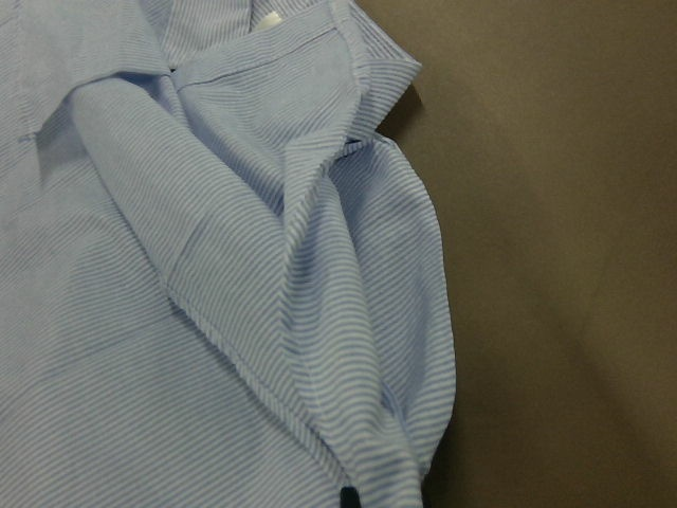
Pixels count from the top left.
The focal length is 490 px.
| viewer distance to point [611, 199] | 21 cm |
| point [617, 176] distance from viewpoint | 21 cm |
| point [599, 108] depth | 22 cm |
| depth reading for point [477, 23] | 25 cm |
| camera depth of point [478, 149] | 23 cm |
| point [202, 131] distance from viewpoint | 26 cm |
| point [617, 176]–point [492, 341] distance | 9 cm |
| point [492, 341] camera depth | 21 cm |
